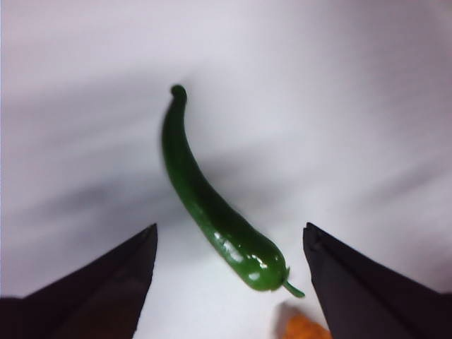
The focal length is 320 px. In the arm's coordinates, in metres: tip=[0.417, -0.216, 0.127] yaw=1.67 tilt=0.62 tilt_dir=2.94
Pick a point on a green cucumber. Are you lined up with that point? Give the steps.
Green cucumber: pixel (212, 201)
Spot straight below the gripper: (204, 239)
Error right in the image ≈ 0.004 m
Error up in the image ≈ 0.025 m
Image right, in the arm's axes = (cos(yaw), sin(yaw)) = (cos(1.67), sin(1.67)) = (-0.099, 0.995)
Image up, in the arm's axes = (-sin(yaw), cos(yaw)) = (-0.995, -0.099)
Move = error right × image right + error up × image up = 0.004 × (-0.099, 0.995) + 0.025 × (-0.995, -0.099) = (-0.025, 0.002) m
New position = tip + move = (0.417, -0.216) + (-0.025, 0.002) = (0.392, -0.214) m
Distance to move = √((-0.025)² + 0.002²) = 0.025 m
Lined up (within 0.02 m)? 0.025 ≥ 0.02, so no
